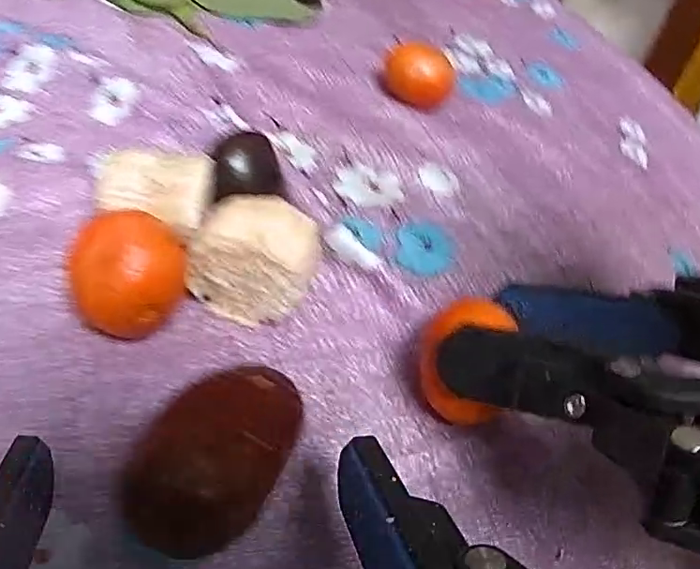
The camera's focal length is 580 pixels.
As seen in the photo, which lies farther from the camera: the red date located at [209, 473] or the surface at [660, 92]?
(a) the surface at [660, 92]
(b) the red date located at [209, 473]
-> (a)
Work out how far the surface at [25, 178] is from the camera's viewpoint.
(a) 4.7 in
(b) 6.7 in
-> (b)
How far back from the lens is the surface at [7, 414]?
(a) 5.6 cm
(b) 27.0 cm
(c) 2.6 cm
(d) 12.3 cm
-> (d)
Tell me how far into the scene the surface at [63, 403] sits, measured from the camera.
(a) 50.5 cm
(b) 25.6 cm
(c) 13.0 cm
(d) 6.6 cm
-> (c)
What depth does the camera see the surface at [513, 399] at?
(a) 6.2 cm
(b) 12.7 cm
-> (b)
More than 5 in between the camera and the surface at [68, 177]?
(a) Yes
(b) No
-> (a)
